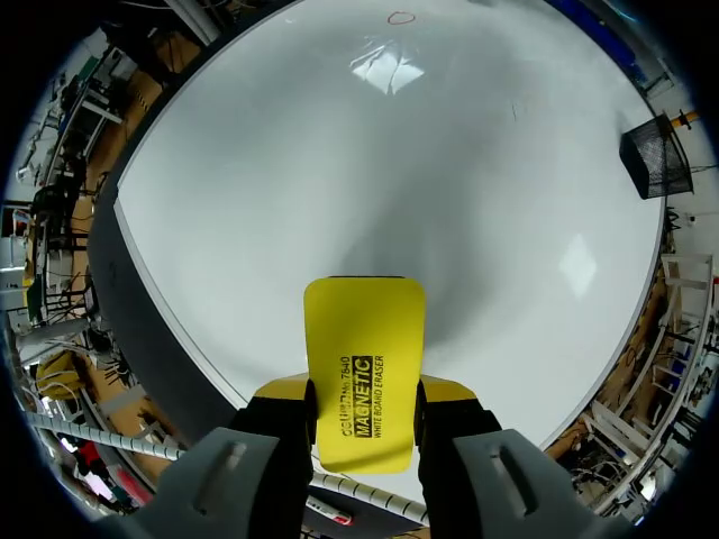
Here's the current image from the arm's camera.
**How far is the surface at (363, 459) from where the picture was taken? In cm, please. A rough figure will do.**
9

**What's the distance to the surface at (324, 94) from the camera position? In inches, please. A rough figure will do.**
6

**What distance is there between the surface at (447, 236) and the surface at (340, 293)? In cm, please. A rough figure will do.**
9

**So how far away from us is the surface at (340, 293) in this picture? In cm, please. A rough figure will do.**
9

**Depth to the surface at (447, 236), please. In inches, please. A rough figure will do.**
6

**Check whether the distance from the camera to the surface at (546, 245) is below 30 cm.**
yes

